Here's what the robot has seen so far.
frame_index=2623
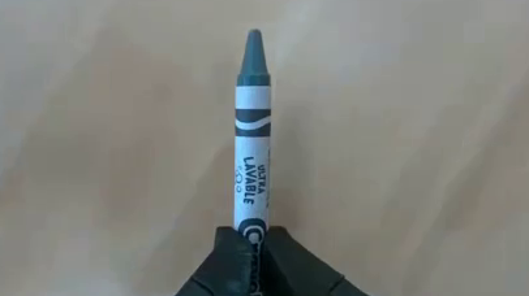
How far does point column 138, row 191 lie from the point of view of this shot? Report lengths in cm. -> 11
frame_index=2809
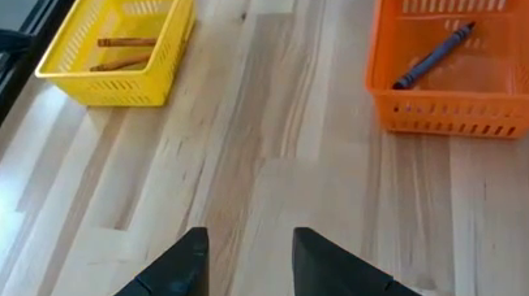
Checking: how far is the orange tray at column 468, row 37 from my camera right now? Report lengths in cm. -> 36
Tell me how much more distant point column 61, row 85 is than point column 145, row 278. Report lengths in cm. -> 29
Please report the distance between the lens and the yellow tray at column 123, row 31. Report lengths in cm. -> 45
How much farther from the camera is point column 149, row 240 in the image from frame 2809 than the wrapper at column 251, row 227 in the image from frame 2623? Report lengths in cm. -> 20
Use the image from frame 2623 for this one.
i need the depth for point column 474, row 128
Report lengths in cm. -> 13
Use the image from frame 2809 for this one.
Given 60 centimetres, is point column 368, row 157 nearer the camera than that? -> yes
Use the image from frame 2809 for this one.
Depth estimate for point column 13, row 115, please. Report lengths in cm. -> 41
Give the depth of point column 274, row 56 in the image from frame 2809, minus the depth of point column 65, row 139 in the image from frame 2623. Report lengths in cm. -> 29
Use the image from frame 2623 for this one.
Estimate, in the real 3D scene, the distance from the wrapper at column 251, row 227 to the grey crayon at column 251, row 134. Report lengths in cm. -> 2
